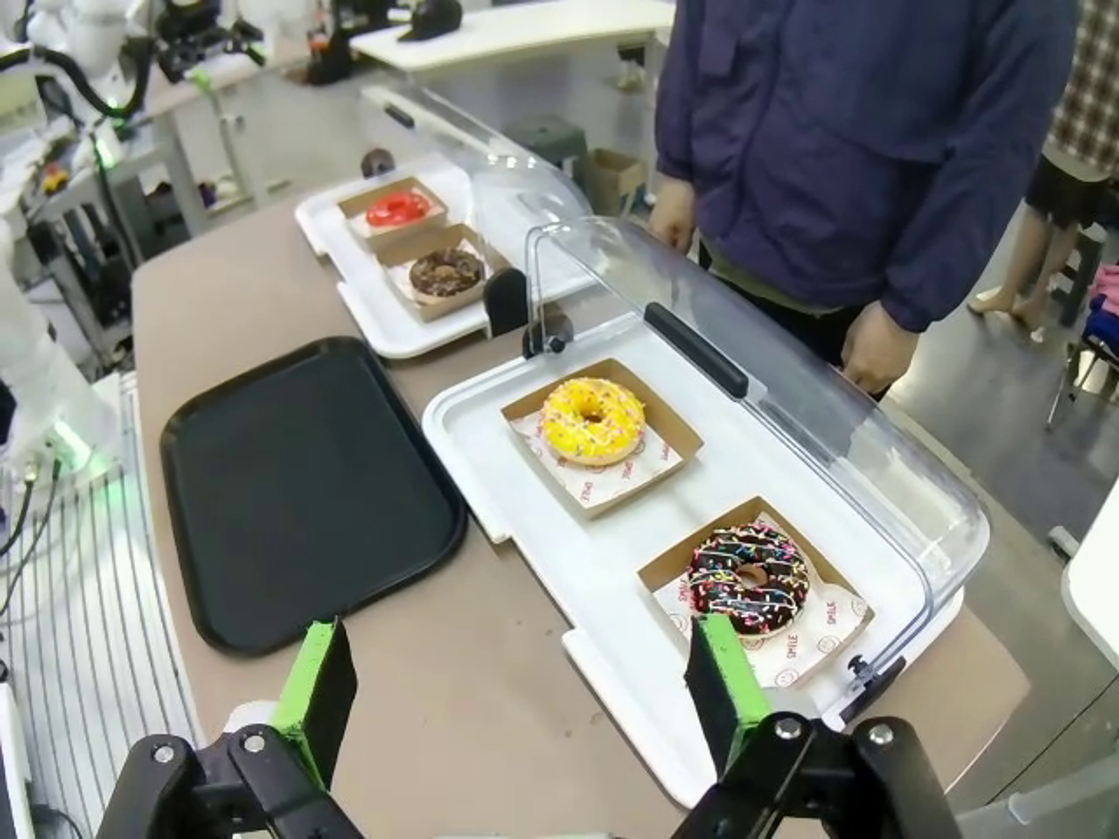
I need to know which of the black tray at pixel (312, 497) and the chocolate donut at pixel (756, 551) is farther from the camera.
The farther one is the black tray.
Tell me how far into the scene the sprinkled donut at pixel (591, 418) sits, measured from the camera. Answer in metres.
0.589 m.
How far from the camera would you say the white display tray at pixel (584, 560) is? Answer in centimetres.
It's roughly 51.2 cm from the lens.
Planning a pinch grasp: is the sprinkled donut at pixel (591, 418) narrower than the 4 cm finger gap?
No
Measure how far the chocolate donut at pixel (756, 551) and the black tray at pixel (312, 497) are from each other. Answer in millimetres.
Somewhere around 407 mm.
